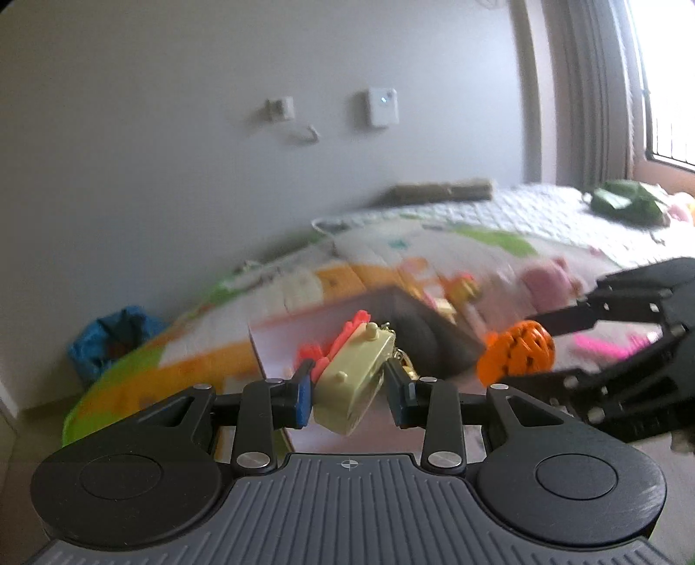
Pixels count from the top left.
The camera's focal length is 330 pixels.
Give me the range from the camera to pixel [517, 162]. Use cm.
About 161.8 cm from the camera.
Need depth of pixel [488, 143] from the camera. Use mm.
Pixel [488, 143] sits about 1471 mm away.
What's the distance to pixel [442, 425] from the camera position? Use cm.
Estimated at 7.5 cm.
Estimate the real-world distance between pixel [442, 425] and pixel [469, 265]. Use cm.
Just about 52.4 cm.
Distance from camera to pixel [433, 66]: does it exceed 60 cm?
yes
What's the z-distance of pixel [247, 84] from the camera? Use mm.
It's 919 mm away.
